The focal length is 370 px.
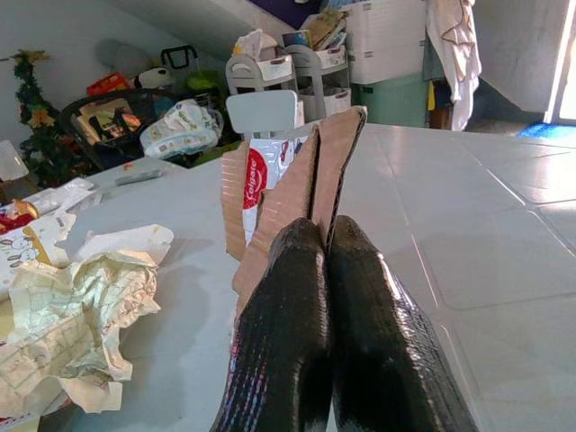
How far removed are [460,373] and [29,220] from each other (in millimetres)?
1187

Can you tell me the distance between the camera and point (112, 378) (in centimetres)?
19.7

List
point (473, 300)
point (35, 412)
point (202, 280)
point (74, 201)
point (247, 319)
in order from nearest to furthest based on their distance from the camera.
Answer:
point (247, 319)
point (35, 412)
point (473, 300)
point (202, 280)
point (74, 201)

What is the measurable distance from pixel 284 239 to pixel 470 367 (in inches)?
6.57

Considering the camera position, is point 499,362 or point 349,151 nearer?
point 349,151

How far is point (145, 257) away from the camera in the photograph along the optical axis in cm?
28.9

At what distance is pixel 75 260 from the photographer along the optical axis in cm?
30.0

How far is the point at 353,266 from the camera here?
7.1 centimetres

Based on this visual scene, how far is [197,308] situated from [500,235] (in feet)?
0.824

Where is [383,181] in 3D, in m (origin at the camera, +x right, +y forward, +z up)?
(0.112, 0.430, 0.036)

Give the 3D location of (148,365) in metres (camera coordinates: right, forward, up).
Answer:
(-0.088, 0.228, -0.096)

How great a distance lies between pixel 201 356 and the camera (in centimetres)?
23.1

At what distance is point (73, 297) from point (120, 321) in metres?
0.051

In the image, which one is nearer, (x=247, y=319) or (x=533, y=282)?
(x=247, y=319)

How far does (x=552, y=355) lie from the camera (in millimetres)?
196

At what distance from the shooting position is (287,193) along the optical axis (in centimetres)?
13.4

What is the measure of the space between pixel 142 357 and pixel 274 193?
0.159 metres

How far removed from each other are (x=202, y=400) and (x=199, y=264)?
14.0 centimetres

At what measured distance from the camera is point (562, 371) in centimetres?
18.7

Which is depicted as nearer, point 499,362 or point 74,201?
point 499,362

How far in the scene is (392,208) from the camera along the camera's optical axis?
1.209 ft

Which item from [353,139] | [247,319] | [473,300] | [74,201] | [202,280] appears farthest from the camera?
[74,201]

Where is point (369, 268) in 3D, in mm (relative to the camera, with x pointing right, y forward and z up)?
(16, 71, -11)
